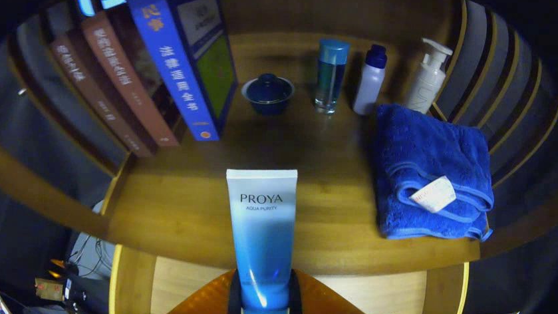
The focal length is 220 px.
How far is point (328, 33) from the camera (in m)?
0.246
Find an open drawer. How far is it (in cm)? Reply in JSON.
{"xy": [368, 301], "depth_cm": 26.2}
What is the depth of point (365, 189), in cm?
25.5
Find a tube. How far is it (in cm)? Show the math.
Pixel: (262, 231)
Edges: (234, 252), (292, 252)
Apparent size = 292 - 234 = 58 px
Actual size ≈ 3.0 cm
Depth = focal length * actual size / apparent size = 220 * 3.0 / 58 = 11.4 cm
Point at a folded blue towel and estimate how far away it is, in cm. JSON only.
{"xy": [428, 164], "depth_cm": 18.5}
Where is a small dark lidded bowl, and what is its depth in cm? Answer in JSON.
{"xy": [267, 93], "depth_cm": 28.3}
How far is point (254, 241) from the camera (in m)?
0.107
